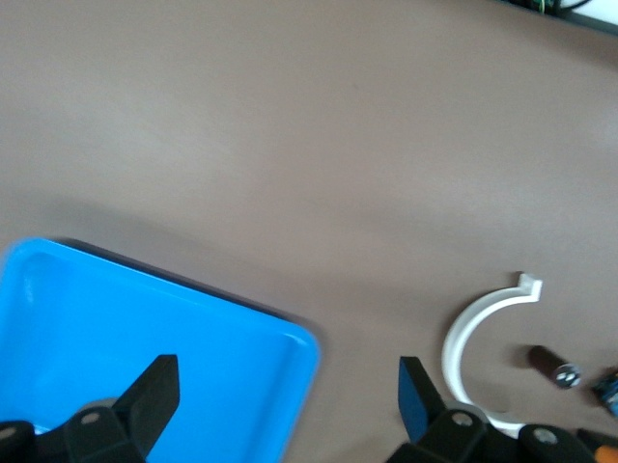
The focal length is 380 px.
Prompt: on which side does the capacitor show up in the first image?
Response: Right

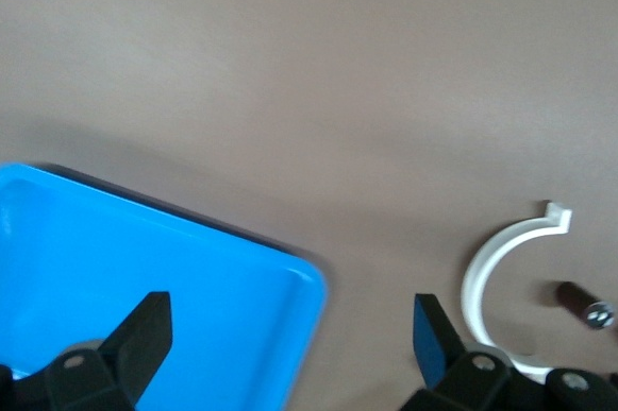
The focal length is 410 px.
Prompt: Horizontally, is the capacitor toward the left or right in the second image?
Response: Right

